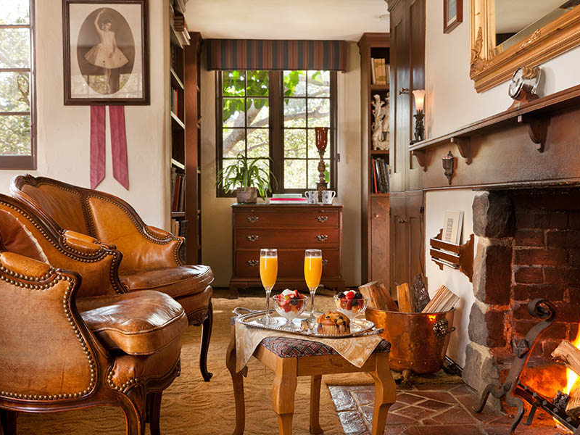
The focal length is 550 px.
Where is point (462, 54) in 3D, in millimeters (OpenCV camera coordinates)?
(891, -838, 2854)

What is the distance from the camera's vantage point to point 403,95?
395cm

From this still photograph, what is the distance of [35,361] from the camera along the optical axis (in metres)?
1.65

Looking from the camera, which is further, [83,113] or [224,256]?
[224,256]

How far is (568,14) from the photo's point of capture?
1.79 m

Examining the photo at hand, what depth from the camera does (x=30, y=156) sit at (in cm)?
393

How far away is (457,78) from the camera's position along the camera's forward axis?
2931 millimetres

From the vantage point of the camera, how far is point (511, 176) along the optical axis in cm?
212

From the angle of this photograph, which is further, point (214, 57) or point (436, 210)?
point (214, 57)

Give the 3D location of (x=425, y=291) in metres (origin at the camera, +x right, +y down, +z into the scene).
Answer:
(0.78, 0.42, 3.18)

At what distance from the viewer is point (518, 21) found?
7.17ft

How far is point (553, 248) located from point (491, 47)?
933mm

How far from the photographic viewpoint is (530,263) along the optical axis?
2.48 m

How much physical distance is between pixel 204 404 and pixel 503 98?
6.20ft

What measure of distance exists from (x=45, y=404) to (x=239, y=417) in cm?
72

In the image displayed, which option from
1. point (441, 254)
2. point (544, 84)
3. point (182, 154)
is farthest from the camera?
point (182, 154)

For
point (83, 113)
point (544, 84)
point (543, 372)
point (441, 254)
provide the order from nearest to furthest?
point (544, 84)
point (543, 372)
point (441, 254)
point (83, 113)

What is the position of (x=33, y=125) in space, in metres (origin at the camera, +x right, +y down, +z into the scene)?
(-1.81, -0.65, 3.90)

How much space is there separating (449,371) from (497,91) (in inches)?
57.5

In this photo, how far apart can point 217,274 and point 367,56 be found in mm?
2735

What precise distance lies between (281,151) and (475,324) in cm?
372

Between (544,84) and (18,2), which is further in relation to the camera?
(18,2)

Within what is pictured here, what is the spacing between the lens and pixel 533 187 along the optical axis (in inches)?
79.3
